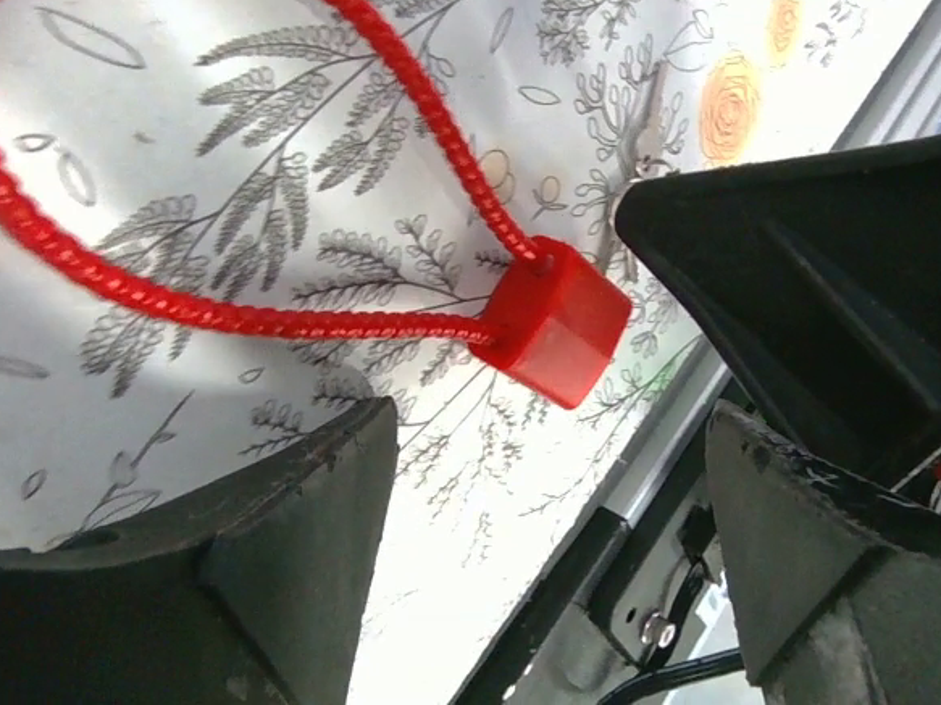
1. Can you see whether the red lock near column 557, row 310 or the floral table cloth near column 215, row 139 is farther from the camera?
the red lock
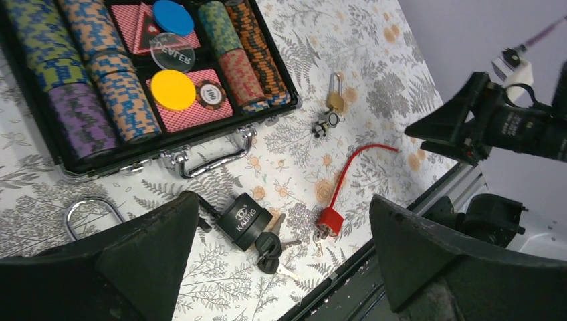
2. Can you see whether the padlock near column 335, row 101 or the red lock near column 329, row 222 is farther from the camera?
the padlock
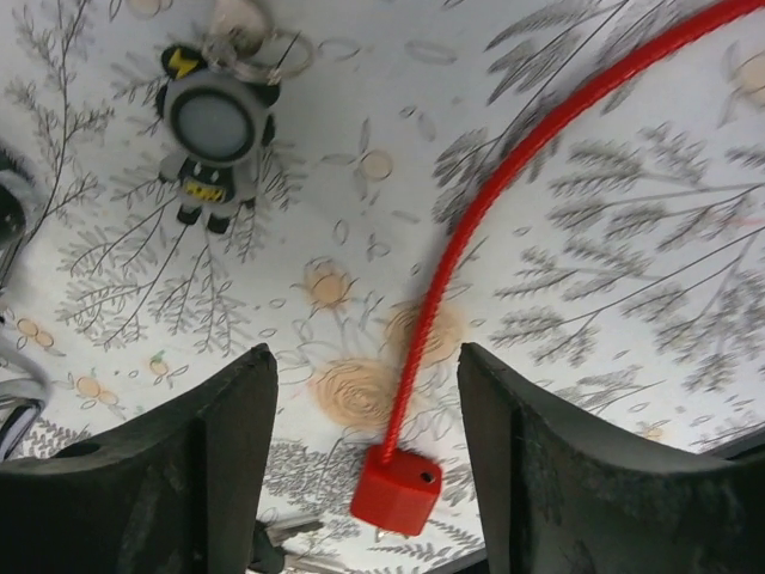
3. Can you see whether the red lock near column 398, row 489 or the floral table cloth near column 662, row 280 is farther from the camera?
the red lock
